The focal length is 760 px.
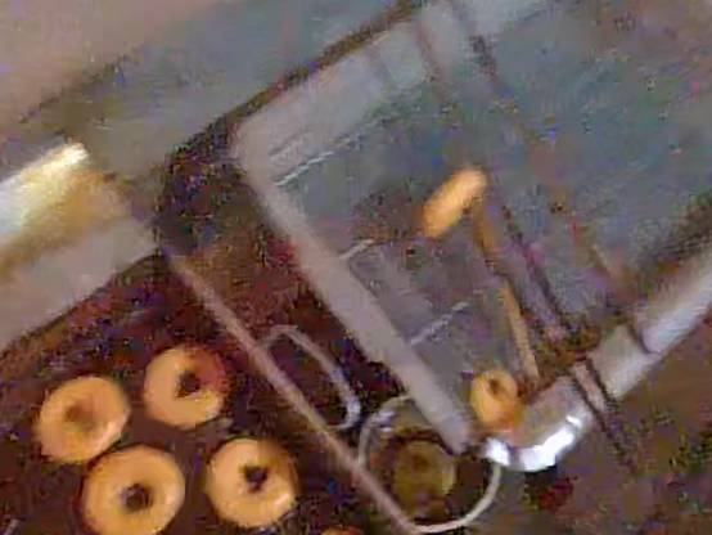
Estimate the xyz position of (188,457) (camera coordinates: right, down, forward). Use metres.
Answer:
(-0.179, 0.202, 0.806)

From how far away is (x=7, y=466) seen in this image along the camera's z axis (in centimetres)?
74.9

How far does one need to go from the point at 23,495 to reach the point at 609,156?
71.9 centimetres

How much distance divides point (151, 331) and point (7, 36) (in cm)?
32.6

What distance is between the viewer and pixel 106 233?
807 millimetres

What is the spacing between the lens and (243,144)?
873 millimetres

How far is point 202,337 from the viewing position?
2.723ft

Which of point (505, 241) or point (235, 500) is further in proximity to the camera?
point (505, 241)

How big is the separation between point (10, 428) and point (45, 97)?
334mm

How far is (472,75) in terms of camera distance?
897 millimetres

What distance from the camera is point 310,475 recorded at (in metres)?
0.79

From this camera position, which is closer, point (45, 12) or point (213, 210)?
point (45, 12)

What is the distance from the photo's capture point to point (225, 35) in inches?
33.70

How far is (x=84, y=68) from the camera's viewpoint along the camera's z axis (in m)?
0.78

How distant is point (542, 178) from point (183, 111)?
0.41 m

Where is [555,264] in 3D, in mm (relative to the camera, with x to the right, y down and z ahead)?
(229, -4, 866)

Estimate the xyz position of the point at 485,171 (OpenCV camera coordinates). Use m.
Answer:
(0.151, -0.112, 0.885)

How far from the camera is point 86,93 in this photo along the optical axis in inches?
30.78

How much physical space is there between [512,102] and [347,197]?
22.5 cm

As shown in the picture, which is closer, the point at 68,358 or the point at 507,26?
the point at 68,358

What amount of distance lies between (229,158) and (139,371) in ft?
0.84
